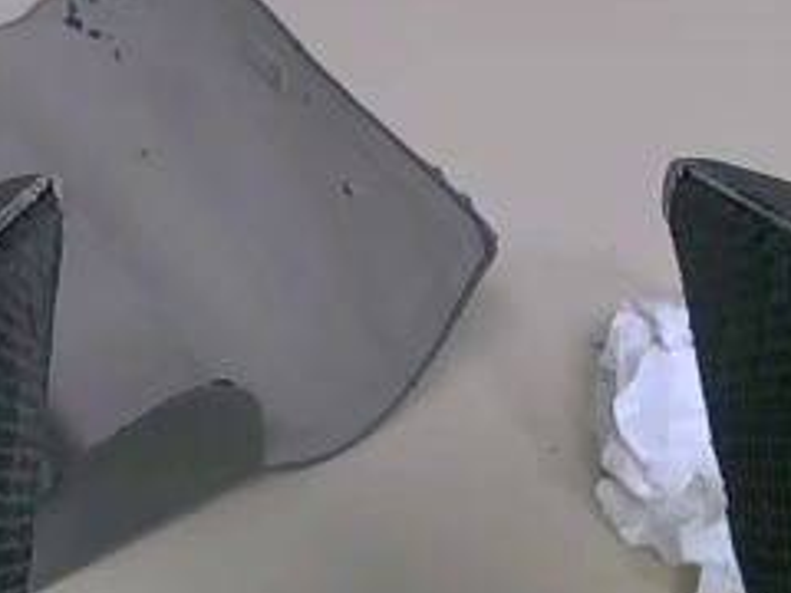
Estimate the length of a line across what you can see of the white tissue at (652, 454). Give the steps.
True size ≈ 4.6 cm
Edges: (623, 307), (674, 565)
Size in pixels = √((674 - 623)² + (565 - 307)²) = 263 px
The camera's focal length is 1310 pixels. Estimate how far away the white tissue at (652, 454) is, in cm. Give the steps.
Distance from the camera = focal length · true size / size in pixels = 1310 · 4.6 / 263 = 22.9 cm
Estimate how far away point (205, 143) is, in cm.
29.3
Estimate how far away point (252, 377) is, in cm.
25.1
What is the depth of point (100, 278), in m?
0.265
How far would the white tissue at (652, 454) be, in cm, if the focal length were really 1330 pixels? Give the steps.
Distance from the camera = focal length · true size / size in pixels = 1330 · 4.6 / 263 = 23.3 cm
